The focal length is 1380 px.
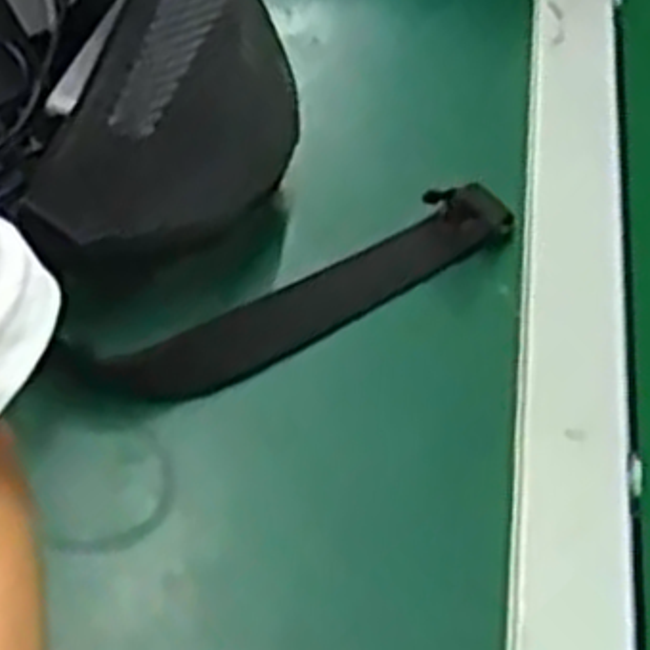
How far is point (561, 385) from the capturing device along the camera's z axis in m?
0.557

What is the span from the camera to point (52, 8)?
610 millimetres

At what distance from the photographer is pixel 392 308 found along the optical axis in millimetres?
572

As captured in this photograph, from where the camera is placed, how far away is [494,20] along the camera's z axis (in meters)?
0.721

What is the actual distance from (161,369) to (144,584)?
0.103 meters

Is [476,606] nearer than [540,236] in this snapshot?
Yes

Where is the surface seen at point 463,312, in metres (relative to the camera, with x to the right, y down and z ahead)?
(0.057, -0.005, 0.580)

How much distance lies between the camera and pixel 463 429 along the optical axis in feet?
1.764

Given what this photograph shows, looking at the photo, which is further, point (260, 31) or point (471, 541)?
point (260, 31)

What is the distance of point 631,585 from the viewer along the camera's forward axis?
1.634 feet

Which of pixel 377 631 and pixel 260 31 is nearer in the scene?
pixel 377 631

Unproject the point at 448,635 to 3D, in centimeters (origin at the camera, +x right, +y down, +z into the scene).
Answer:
(4.1, 10.3, 47.7)

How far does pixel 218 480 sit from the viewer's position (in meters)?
0.507

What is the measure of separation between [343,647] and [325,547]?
3.9 cm

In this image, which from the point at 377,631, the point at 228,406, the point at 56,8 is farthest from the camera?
the point at 56,8

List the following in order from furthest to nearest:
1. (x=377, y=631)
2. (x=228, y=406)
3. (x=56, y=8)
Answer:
(x=56, y=8)
(x=228, y=406)
(x=377, y=631)

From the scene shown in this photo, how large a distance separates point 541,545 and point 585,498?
0.031 meters

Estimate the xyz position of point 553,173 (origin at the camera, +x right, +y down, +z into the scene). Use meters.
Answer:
(0.108, -0.072, 0.658)

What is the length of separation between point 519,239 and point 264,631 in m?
0.218

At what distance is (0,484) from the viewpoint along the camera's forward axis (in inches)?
16.18

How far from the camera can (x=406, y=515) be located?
511mm

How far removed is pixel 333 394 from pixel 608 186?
0.646ft

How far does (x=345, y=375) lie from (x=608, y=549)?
11.7 cm
